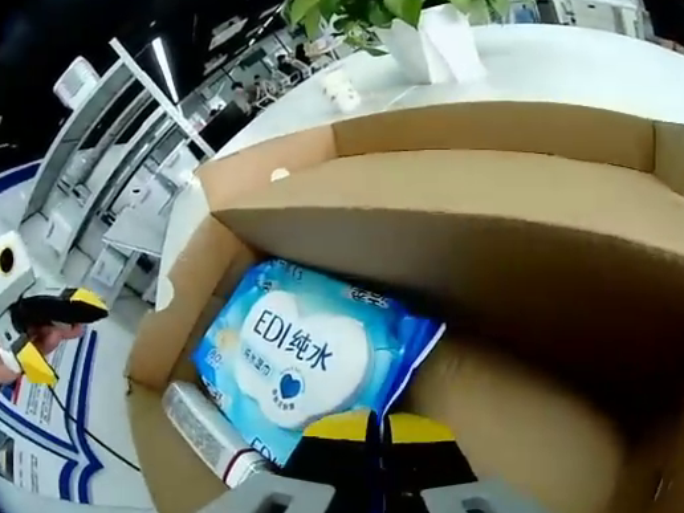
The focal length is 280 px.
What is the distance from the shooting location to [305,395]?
13.2 cm

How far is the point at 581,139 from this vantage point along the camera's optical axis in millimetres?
116

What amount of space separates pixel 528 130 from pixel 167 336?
30.2cm

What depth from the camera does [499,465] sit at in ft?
0.266

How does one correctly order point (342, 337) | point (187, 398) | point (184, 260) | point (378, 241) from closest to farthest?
point (378, 241)
point (342, 337)
point (187, 398)
point (184, 260)

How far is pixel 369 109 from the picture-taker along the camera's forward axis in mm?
424

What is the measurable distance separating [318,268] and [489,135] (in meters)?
0.149

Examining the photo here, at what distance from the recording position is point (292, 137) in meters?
0.233

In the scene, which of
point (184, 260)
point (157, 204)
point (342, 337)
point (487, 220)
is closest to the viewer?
point (487, 220)

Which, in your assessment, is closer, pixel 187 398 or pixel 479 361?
pixel 479 361

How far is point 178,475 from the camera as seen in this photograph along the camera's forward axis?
107mm

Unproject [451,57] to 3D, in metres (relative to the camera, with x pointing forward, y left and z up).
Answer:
(0.330, -0.155, 0.315)

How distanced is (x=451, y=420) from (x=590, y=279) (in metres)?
0.092

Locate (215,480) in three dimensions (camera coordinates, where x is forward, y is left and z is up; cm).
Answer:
(11.6, 8.3, -13.1)

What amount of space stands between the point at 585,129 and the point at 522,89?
0.669 feet

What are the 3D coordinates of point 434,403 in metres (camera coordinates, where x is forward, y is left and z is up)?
(0.117, -0.043, -0.072)

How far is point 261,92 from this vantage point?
4661 mm

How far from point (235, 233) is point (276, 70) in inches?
235.13

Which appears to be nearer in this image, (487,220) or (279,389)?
(487,220)

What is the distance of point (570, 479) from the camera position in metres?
0.057

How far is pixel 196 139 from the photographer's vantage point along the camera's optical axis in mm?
1619

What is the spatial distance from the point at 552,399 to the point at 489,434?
33mm

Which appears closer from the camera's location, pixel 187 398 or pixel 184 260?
pixel 187 398
